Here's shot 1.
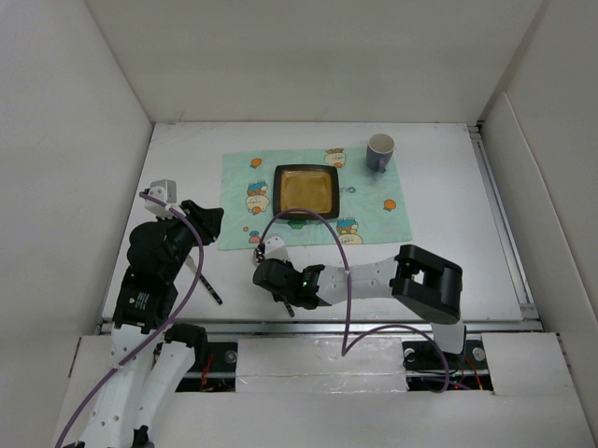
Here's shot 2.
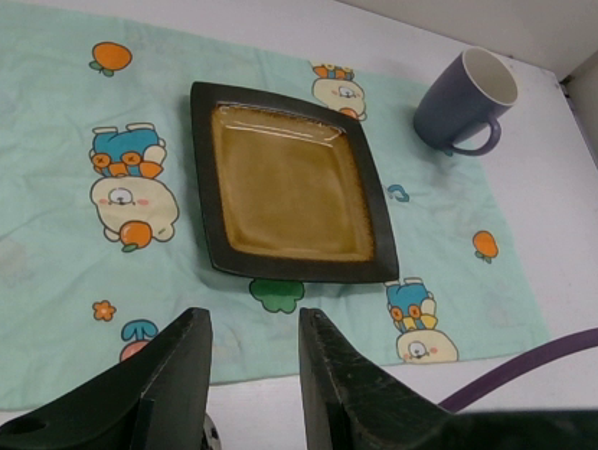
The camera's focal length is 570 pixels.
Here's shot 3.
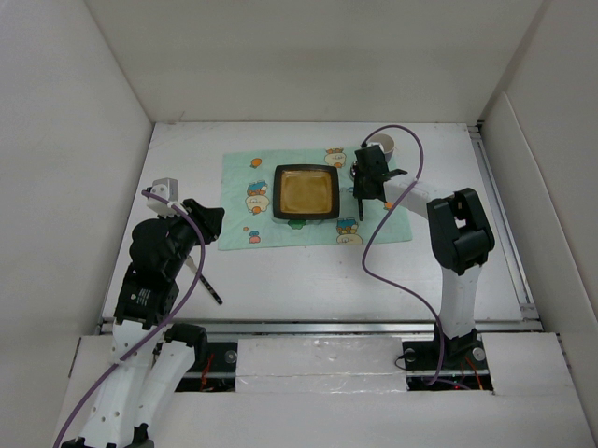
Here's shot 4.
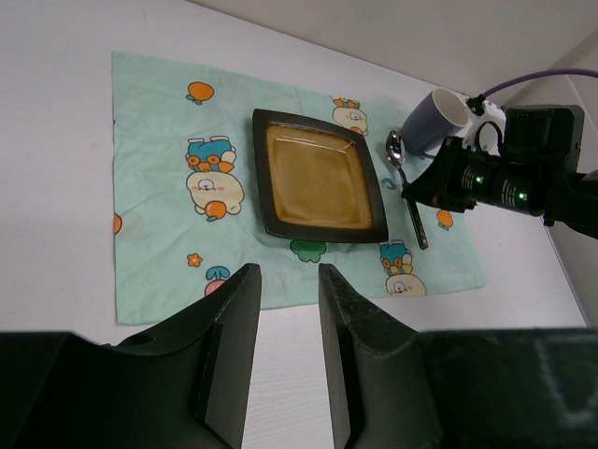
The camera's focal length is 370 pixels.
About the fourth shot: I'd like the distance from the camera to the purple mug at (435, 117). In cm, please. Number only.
58.7
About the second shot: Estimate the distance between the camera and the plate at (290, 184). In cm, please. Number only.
54.3
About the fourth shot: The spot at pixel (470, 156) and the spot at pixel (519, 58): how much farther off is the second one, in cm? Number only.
30.7
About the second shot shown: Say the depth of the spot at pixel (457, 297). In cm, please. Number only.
58.8
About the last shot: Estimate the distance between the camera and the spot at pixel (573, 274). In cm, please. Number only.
77.5
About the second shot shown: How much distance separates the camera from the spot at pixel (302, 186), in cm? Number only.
55.0
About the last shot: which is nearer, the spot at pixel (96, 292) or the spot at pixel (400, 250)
spot at pixel (96, 292)
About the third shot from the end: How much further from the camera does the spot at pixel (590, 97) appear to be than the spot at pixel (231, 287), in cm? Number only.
50.1
